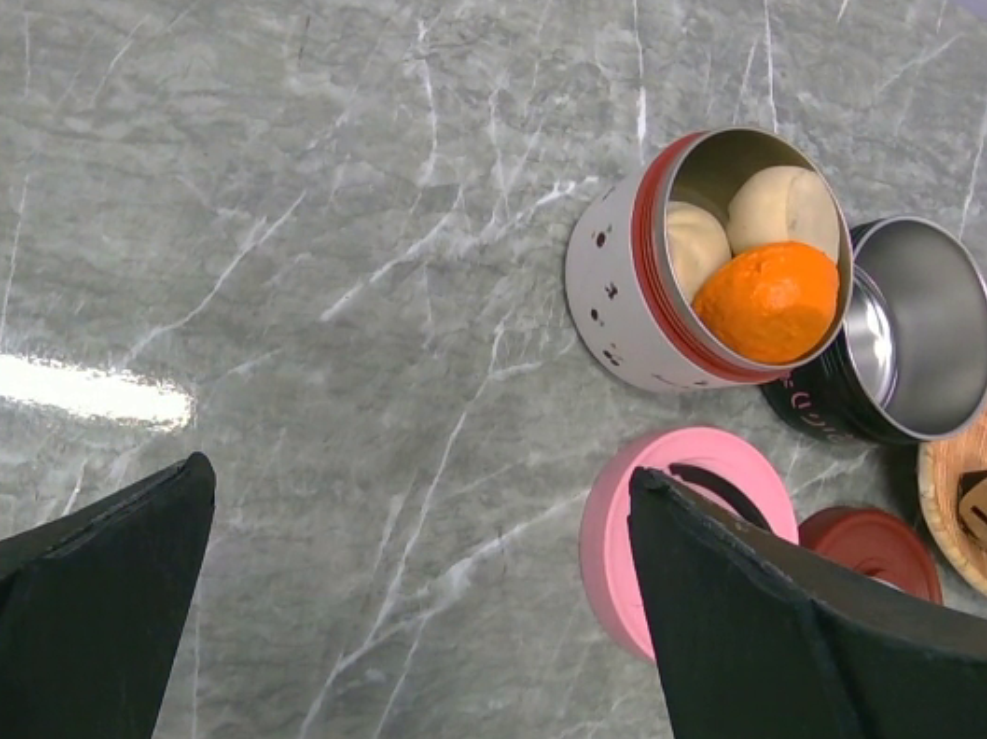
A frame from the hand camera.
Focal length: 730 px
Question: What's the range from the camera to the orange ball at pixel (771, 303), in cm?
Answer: about 29.7 cm

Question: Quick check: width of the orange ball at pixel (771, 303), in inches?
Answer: about 2.1 in

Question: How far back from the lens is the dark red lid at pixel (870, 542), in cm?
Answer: about 40.9 cm

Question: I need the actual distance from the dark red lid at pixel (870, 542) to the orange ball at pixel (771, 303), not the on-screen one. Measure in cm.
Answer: about 19.6 cm

